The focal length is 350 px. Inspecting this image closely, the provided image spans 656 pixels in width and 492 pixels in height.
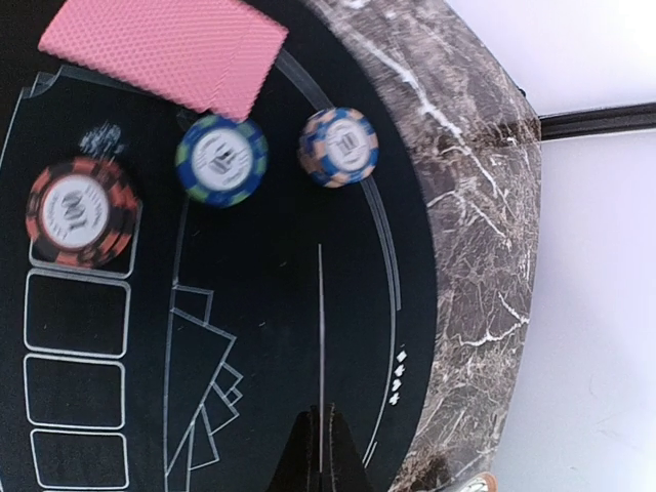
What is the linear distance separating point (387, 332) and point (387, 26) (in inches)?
8.93

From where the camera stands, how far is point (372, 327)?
0.219m

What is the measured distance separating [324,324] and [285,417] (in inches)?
2.29

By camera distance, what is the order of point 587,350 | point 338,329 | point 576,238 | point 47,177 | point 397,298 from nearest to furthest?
point 47,177 < point 338,329 < point 397,298 < point 587,350 < point 576,238

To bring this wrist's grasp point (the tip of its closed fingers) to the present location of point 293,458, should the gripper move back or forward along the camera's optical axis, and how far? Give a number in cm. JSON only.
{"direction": "back", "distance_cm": 2.7}

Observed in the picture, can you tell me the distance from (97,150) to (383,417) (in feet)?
0.785

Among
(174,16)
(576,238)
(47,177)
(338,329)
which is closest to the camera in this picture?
(47,177)

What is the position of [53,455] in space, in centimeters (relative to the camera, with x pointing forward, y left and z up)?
(10.8, 12.0, -9.5)

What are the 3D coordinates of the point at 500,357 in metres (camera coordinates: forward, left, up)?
(0.348, -0.206, -0.125)

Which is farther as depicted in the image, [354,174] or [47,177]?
[354,174]

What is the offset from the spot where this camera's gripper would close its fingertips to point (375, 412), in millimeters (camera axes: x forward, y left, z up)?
(130, -39, -63)

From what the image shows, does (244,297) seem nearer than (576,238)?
Yes

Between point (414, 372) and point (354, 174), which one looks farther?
point (414, 372)

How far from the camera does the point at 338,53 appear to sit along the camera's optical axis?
0.198 metres

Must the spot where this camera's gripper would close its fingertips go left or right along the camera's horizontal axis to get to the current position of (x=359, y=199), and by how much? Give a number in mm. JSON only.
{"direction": "right", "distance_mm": 24}

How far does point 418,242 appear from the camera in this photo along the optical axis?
244 millimetres

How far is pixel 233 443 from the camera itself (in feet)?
0.532

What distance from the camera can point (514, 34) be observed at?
326mm

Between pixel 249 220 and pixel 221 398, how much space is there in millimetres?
89

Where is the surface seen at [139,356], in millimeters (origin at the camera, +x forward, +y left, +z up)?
(136, 79, -48)

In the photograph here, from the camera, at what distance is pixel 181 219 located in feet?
0.484

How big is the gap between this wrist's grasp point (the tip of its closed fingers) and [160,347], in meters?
0.086

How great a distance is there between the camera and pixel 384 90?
0.226m

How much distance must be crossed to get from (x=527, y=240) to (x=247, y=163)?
14.62 inches

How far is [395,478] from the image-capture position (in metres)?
0.246

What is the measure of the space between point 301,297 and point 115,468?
13.3 cm

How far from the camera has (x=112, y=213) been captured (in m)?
0.118
